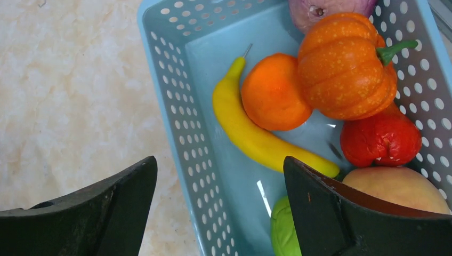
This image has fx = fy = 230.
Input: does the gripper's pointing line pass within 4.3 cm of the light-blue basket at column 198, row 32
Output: Yep
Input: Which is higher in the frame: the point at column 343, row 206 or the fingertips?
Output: The fingertips
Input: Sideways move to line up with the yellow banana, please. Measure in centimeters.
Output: Right 4.3 cm
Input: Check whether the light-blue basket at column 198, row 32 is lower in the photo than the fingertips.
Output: Nope
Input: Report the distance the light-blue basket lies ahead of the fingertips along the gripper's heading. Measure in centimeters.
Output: 17.7 cm
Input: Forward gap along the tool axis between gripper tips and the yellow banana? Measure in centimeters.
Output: 5.0 cm
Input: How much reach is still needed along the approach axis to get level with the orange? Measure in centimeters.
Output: 6.4 cm
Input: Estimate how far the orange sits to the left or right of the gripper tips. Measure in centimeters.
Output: Right 5.0 cm
